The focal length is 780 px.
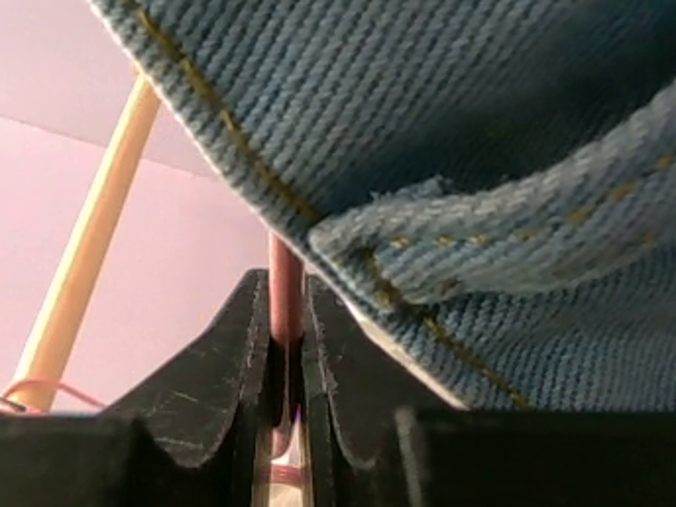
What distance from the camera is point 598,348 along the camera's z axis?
0.358 ft

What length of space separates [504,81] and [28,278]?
837 millimetres

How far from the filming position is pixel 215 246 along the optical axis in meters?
0.952

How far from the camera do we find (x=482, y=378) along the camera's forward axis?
106mm

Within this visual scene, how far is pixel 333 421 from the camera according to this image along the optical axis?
0.082m

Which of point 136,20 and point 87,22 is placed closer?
point 136,20

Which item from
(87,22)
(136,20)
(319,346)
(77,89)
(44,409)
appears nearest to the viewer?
(136,20)

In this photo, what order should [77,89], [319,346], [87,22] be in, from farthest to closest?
[77,89] → [87,22] → [319,346]

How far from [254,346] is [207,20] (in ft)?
0.149

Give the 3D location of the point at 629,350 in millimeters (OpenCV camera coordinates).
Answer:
(40, 13, 111)

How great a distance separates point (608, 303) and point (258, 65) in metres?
0.056

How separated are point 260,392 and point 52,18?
78.4 cm

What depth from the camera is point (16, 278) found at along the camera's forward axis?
0.836 m

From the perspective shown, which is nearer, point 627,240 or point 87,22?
point 627,240

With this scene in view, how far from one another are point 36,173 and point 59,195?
4.0 cm

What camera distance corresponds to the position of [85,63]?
2.697 feet

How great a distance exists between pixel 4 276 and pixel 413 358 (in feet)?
2.696

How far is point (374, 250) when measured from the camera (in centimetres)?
9.3

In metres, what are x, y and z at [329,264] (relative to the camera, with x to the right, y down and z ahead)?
(-0.001, 0.001, 0.093)

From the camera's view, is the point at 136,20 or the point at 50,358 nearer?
the point at 136,20

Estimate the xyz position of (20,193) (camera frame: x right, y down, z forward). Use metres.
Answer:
(-0.372, -0.070, 0.880)

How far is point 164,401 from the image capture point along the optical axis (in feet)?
0.279

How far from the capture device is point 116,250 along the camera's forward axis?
90.1 centimetres
